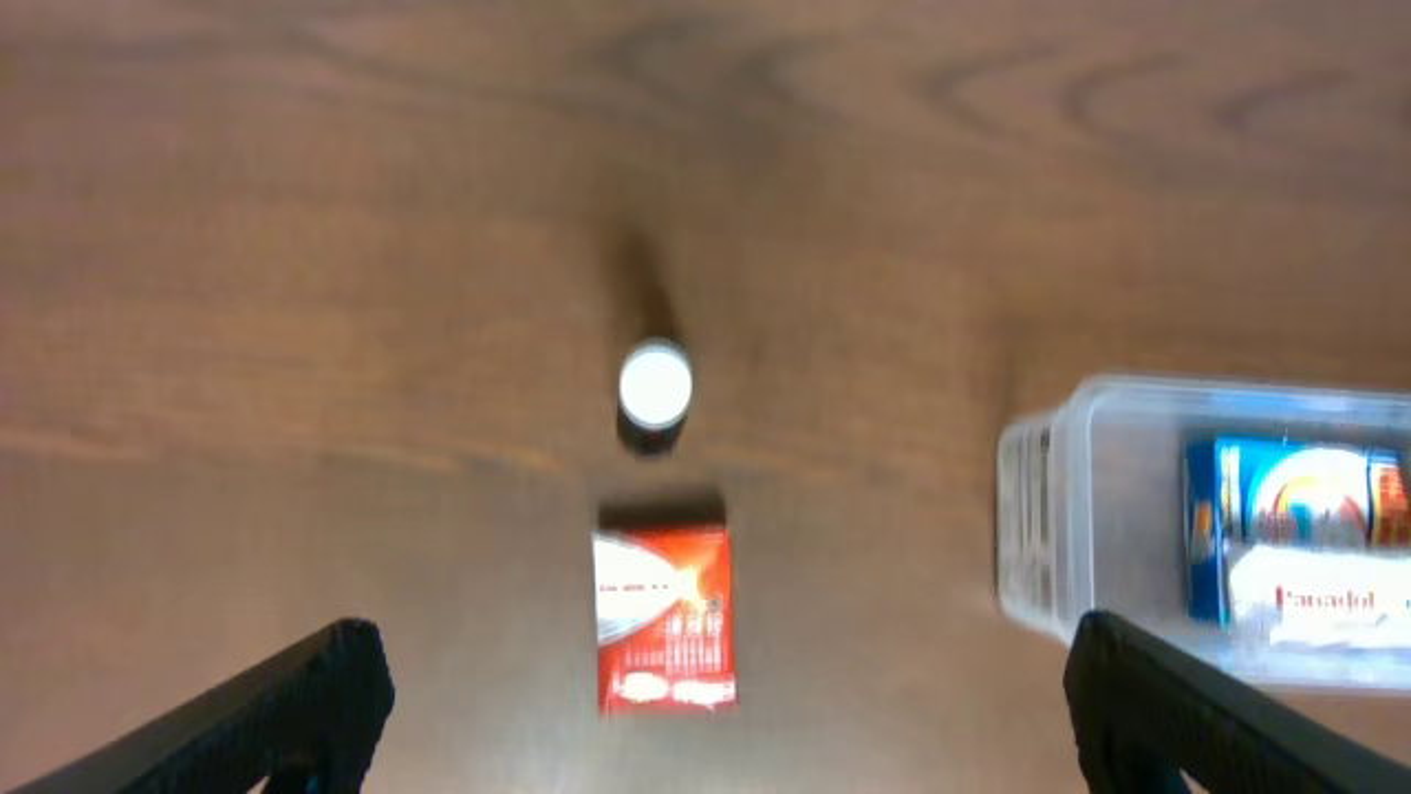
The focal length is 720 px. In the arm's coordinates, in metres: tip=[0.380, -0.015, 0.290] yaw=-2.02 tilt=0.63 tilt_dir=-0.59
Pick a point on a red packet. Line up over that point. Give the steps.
Red packet: at (658, 565)
Where the gripper would land: (652, 555)
Error right in the picture ≈ 0.003 m
Error up in the picture ≈ -0.005 m
Picture right, in the arm's axes = (cos(yaw), sin(yaw)) = (cos(-2.02), sin(-2.02)) = (-0.434, -0.901)
Picture up, in the arm's axes = (-sin(yaw), cos(yaw)) = (0.901, -0.434)
Move = error right * picture right + error up * picture up = 0.003 * (-0.434, -0.901) + (-0.005) * (0.901, -0.434) = (-0.006, -0.001) m
New position = tip + move = (0.380, -0.015) + (-0.006, -0.001) = (0.374, -0.016) m
Length of the move = sqrt((-0.006)^2 + (-0.001)^2) = 0.006 m
Lined up to begin with (within 0.02 m)? 0.006 < 0.02, so yes
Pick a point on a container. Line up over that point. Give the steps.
Container: at (1134, 420)
Where the gripper would land: (652, 555)
Error right in the picture ≈ 0.285 m
Error up in the picture ≈ 0.079 m
Picture right, in the arm's axes = (cos(yaw), sin(yaw)) = (cos(-2.02), sin(-2.02)) = (-0.434, -0.901)
Picture up, in the arm's axes = (-sin(yaw), cos(yaw)) = (0.901, -0.434)
Move = error right * picture right + error up * picture up = 0.285 * (-0.434, -0.901) + 0.079 * (0.901, -0.434) = (-0.053, -0.291) m
New position = tip + move = (0.380, -0.015) + (-0.053, -0.291) = (0.327, -0.306) m
Length of the move = sqrt((-0.053)^2 + (-0.291)^2) = 0.296 m
Lined up to begin with (within 0.02 m)? 0.296 >= 0.02, so no
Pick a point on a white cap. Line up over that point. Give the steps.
White cap: at (653, 382)
Where the gripper would land: (652, 555)
Error right in the picture ≈ -0.003 m
Error up in the picture ≈ 0.072 m
Picture right, in the arm's axes = (cos(yaw), sin(yaw)) = (cos(-2.02), sin(-2.02)) = (-0.434, -0.901)
Picture up, in the arm's axes = (-sin(yaw), cos(yaw)) = (0.901, -0.434)
Move = error right * picture right + error up * picture up = -0.003 * (-0.434, -0.901) + 0.072 * (0.901, -0.434) = (0.066, -0.029) m
New position = tip + move = (0.380, -0.015) + (0.066, -0.029) = (0.446, -0.044) m
Length of the move = sqrt(0.066^2 + (-0.029)^2) = 0.072 m
Lined up to begin with (within 0.02 m)? 0.072 >= 0.02, so no
